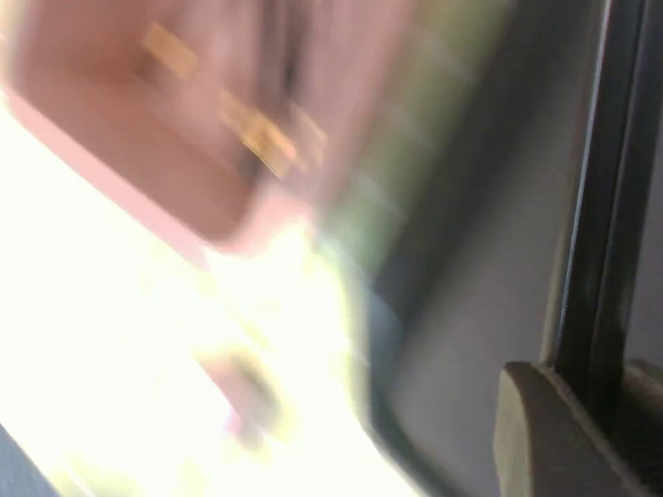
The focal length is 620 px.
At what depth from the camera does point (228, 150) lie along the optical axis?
1.258ft

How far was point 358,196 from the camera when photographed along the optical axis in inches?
13.44

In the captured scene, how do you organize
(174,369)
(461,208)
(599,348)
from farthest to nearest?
1. (174,369)
2. (461,208)
3. (599,348)

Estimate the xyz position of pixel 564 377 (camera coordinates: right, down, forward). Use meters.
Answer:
(0.042, 0.023, 0.114)

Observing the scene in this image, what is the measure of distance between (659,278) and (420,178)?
11.8 cm

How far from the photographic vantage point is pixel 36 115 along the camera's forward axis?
0.372 meters

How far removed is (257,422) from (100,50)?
0.797 feet

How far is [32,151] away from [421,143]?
316 mm

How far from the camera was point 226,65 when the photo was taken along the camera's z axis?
387 mm

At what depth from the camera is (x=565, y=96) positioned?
11.45 inches

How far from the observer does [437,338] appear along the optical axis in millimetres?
311

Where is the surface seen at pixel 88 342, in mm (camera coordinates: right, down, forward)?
(-169, 65, 432)

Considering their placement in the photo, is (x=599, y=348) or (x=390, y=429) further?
(x=390, y=429)

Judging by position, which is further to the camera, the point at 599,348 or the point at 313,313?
the point at 313,313

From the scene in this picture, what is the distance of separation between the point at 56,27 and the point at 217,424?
0.816 ft

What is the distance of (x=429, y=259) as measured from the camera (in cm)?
31.7

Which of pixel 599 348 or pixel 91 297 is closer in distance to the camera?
pixel 599 348

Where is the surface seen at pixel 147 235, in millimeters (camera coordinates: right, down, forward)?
(-123, -9, 415)

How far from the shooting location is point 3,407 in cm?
47.0

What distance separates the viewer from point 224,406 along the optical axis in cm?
37.1

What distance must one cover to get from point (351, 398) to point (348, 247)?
0.264ft

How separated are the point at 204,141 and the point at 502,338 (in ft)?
0.712

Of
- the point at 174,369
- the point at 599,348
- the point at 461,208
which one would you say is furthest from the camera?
the point at 174,369
